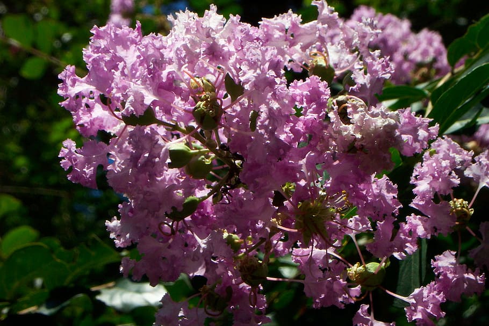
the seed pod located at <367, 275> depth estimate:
201mm.
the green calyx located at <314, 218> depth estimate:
191mm.
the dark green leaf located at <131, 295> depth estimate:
254mm.
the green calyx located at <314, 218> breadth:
8mm.
